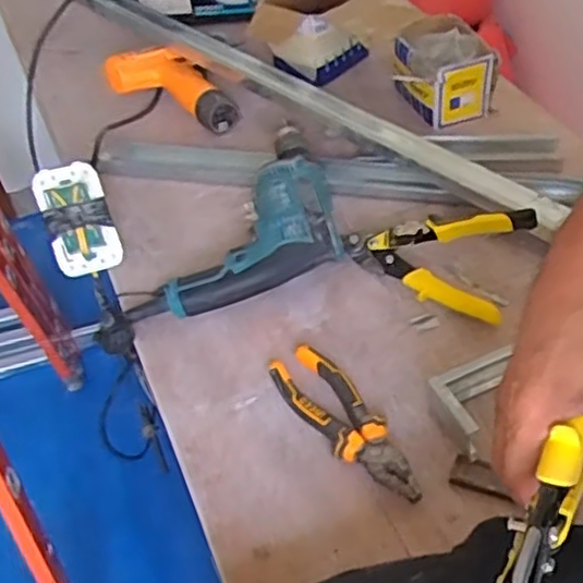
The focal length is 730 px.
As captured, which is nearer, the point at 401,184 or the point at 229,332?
the point at 229,332

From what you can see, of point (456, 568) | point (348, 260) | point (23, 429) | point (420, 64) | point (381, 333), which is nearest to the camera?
point (456, 568)

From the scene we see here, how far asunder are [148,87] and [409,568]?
80.0 centimetres

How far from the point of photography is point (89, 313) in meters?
1.670

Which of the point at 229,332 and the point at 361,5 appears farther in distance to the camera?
the point at 361,5

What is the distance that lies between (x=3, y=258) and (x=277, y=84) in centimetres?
57.8

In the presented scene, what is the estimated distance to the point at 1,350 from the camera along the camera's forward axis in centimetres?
147.7

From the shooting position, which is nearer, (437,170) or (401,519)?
(401,519)

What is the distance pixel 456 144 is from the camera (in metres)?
0.908

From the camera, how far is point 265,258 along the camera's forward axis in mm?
743

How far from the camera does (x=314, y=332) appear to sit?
720 millimetres

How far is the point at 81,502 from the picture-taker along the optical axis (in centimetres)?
131.2

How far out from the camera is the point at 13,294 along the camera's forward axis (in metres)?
1.314

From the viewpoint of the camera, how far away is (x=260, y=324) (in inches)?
28.98

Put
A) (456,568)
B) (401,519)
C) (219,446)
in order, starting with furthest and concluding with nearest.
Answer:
(219,446)
(401,519)
(456,568)

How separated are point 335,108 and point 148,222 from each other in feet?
0.909

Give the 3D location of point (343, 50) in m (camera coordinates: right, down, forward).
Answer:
(0.076, -0.332, 1.050)

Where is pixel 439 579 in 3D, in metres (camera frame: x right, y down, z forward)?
(0.087, 0.170, 0.414)

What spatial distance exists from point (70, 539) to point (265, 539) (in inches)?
33.50

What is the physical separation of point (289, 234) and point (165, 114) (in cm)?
37.0

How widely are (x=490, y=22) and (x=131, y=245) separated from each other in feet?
3.880

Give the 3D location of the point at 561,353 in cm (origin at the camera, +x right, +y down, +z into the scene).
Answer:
(14.7, 3.3, 38.3)

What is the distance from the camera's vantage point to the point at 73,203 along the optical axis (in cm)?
80.3
